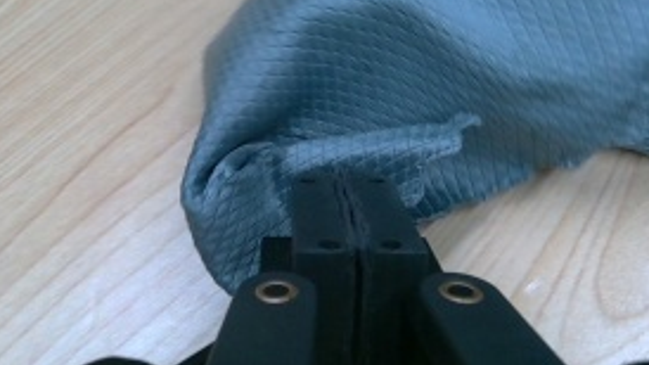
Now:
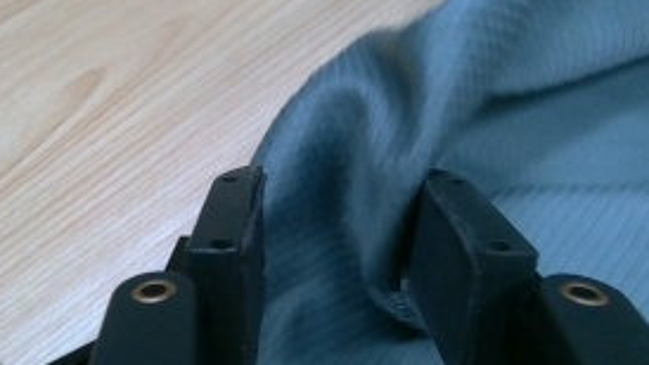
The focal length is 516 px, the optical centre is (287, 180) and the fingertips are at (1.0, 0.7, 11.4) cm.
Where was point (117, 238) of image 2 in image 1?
[53, 85]
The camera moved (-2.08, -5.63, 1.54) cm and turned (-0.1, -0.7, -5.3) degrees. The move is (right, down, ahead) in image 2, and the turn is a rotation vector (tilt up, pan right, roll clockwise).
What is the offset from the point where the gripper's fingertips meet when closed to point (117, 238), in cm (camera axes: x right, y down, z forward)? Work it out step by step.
Match in image 1: (53, 85)
Lens distortion: small
With the camera's turn undone = (53, 85) rotated by (0.1, 0.7, 5.3) degrees = (70, 64)
Parallax in y = 64 - 238 = -174 px
Pixels from centre = 64 - 180 = -116 px
Depth = (focal length * move down - pixels from centre * move ahead) / parallax = (516 * (-5.63) - (-116) * 1.54) / (-174) = (-2905.08 - (-178.64)) / (-174) = -2726.44 / (-174) = 15.7 cm
Right of the camera = (x - centre x) * depth / focal length = (117 - 287) * 15.7 / 516 = -5.2 cm
Down from the camera = (y - centre y) * depth / focal length = (238 - 180) * 15.7 / 516 = 1.8 cm
From the fingertips = (right, down, depth) - fingertips = (-5.2, 1.8, 15.7) - (1.0, 0.7, 11.4) = (-6.2, 1.1, 4.3) cm
Between the fingers? no
